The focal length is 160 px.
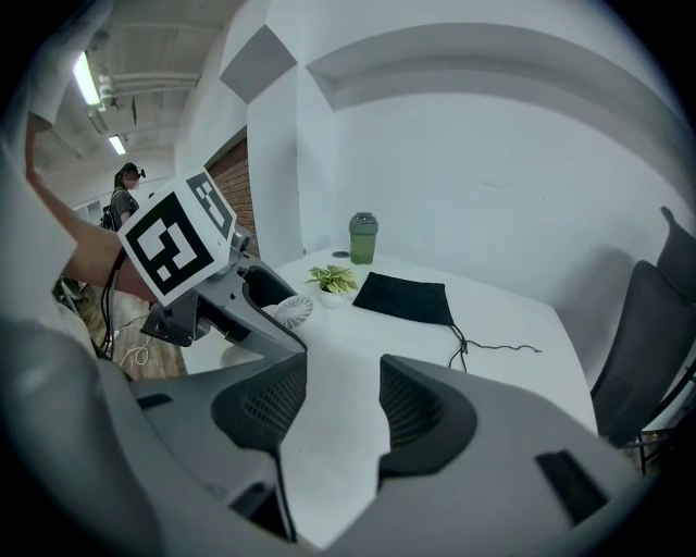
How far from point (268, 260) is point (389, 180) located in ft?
2.381

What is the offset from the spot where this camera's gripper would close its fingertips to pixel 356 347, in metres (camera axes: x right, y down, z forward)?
(0.020, 0.062, 0.134)

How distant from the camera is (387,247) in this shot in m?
0.630

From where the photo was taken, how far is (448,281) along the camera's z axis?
1.384ft

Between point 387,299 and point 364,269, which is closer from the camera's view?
point 387,299

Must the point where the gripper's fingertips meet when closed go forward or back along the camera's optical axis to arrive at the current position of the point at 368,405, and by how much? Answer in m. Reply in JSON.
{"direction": "forward", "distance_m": 0.057}

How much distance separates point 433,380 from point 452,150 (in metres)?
0.585

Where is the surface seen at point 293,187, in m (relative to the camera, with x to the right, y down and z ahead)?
(-0.199, -0.315, 0.543)

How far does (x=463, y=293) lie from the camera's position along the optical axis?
0.368 metres

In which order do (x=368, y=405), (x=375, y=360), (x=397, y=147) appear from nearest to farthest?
1. (x=368, y=405)
2. (x=375, y=360)
3. (x=397, y=147)

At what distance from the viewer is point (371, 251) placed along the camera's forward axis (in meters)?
0.497

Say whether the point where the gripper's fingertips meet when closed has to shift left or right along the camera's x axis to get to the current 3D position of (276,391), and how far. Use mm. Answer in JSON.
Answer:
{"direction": "left", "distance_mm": 27}

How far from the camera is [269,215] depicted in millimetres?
696

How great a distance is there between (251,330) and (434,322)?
29.2cm

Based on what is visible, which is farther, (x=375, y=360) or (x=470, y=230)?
(x=470, y=230)

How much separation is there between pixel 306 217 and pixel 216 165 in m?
1.759

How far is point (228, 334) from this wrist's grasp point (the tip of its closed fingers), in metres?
0.097

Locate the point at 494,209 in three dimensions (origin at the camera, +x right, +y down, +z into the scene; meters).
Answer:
(0.433, -0.190, 0.370)

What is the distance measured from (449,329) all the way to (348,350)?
7.48 inches

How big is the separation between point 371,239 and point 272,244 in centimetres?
53.5

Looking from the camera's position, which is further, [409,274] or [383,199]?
[383,199]

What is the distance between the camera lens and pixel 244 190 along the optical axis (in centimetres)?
114.0

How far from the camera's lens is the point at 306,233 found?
24.38 inches

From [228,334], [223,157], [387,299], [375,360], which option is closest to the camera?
[228,334]

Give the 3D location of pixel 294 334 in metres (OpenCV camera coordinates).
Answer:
(-0.054, 0.061, 0.155)

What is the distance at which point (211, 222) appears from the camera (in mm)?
92

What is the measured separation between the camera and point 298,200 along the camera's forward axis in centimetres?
55.1
